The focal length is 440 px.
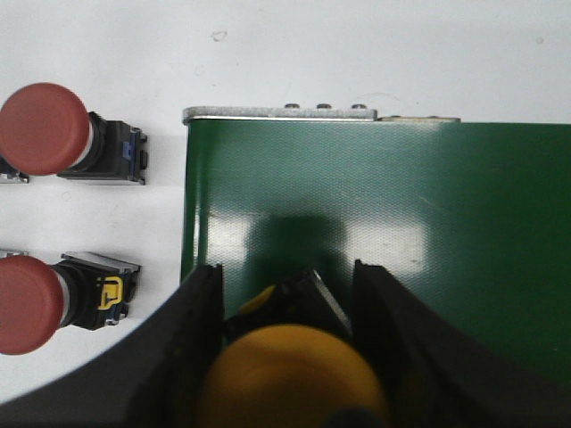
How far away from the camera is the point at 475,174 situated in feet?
0.561

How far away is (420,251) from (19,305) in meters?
0.155

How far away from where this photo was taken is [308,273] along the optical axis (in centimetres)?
12.5

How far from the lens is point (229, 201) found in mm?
176

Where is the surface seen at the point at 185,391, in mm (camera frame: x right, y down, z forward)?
(-20, 39, 86)

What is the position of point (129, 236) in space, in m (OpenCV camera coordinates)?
(-0.087, 0.024, 0.245)

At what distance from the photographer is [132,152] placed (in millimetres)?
228

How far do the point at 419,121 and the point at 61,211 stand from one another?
0.650ft

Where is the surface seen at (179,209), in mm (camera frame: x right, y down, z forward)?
(-60, 9, 246)

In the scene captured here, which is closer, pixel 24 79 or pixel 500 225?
pixel 500 225

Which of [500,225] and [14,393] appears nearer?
[500,225]

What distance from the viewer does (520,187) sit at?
0.557 feet

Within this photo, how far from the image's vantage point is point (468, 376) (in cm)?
7.0

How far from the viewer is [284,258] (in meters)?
0.172

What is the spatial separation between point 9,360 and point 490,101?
0.302 meters

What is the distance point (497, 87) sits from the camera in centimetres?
24.6

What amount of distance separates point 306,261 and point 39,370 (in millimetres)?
173

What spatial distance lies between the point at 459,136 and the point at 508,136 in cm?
1.8

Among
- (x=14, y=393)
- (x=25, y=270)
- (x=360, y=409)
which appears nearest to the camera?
(x=360, y=409)

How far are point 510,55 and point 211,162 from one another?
0.600 ft

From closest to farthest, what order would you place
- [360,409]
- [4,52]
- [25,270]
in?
1. [360,409]
2. [25,270]
3. [4,52]

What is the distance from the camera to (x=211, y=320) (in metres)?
0.111

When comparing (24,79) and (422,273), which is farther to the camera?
(24,79)
